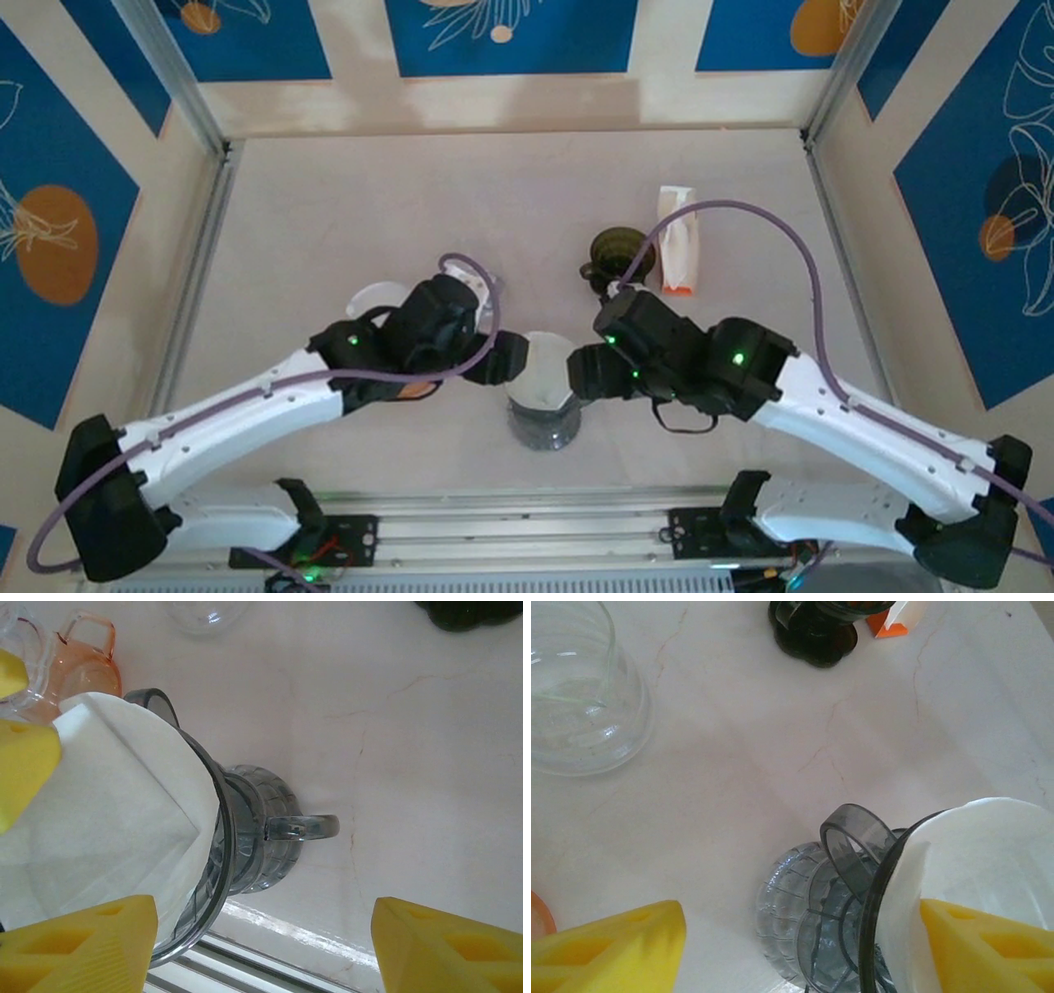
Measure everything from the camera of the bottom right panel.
fingers to the filter at pixel <988, 853> forward along the approach axis (millimetres): 34
the filter at pixel <988, 853> sideways distance from gripper (millimetres; count right as positive): 75
L/R of the dripper at pixel <845, 924> w.r.t. gripper: right
vertical aim offset for the dripper at pixel <845, 924>, gripper frame (millimetres; positive means up): -63
the dripper at pixel <845, 924> forward separation from fingertips along the gripper's pointing direction (millimetres): 55
